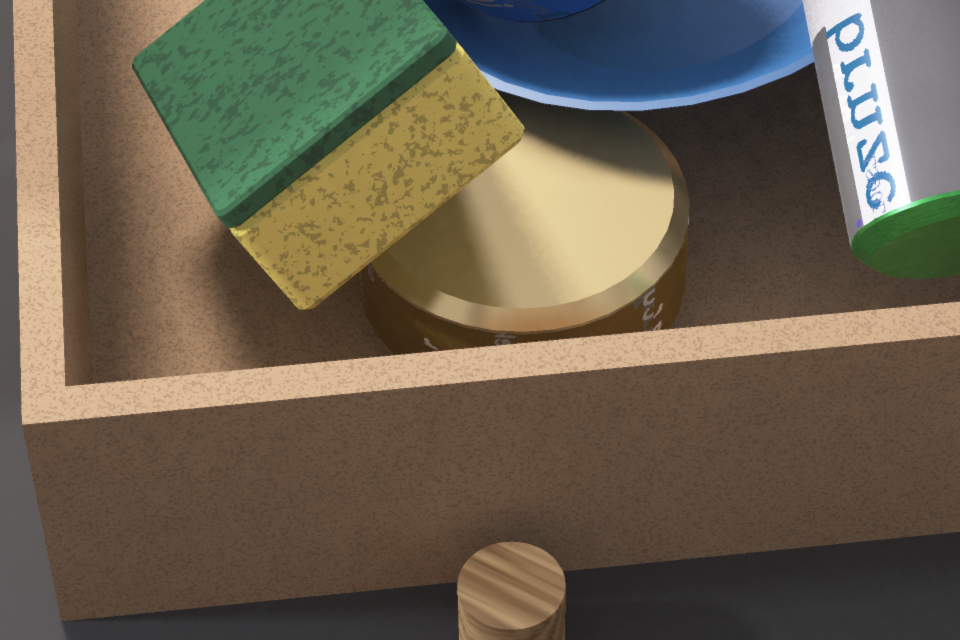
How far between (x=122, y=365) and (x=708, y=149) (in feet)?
0.558

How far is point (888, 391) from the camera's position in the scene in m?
0.707

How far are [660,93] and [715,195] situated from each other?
47mm

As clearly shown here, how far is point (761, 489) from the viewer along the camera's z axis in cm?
72.9

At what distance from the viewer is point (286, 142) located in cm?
71.7

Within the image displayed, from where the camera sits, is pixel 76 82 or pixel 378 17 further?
pixel 76 82

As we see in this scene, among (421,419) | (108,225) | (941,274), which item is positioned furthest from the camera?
(108,225)

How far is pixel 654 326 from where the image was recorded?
77.3 cm

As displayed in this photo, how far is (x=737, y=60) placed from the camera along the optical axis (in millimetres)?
803

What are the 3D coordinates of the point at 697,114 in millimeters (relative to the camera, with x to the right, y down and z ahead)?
(59, -56, 841)

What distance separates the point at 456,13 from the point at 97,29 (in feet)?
0.363

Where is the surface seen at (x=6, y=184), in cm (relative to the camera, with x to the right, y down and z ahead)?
(-12.8, -3.7, 83.2)

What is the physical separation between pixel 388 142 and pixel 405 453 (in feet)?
0.239

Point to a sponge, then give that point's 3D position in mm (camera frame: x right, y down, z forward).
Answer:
(323, 126), at (-36, -45, 711)

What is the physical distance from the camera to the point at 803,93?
84.6 cm

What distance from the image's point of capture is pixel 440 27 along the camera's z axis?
71.2cm

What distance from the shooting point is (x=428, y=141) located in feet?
2.359

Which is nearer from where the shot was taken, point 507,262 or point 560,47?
point 507,262
